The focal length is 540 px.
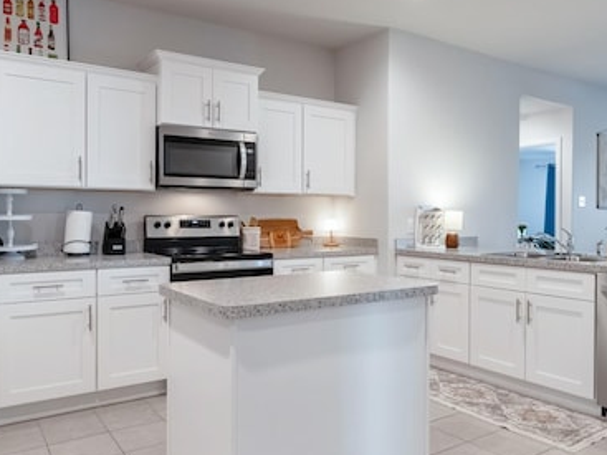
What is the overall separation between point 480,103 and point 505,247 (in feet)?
4.70

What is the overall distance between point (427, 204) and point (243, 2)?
2224 mm

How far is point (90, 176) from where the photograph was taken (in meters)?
3.51

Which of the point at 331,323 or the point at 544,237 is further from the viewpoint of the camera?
the point at 544,237

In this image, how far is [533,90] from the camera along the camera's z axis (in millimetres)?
5527

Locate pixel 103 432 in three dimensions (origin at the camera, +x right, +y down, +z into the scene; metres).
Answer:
(-1.08, 1.11, 2.95)

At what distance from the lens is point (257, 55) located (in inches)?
182

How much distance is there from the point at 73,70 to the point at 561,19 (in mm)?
3586

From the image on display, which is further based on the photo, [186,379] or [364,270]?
[364,270]

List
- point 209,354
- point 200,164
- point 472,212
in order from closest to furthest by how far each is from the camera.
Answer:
point 209,354
point 200,164
point 472,212

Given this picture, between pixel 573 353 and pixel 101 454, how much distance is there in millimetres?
2663

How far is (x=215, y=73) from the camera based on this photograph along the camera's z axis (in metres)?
3.91

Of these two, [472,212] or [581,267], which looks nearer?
[581,267]

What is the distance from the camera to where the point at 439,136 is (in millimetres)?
4748

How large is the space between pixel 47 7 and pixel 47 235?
153 centimetres

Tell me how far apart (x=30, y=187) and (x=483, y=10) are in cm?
341

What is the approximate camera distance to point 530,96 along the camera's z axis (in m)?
5.53

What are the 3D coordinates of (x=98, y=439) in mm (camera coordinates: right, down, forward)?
(-1072, 1109, 2866)

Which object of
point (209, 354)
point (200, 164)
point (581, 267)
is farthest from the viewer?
point (200, 164)

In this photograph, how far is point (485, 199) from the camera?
509 centimetres

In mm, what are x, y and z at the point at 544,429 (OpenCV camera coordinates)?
(1325, 1105, 2915)

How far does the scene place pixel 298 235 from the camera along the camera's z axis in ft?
15.5

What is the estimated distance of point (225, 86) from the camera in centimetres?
396
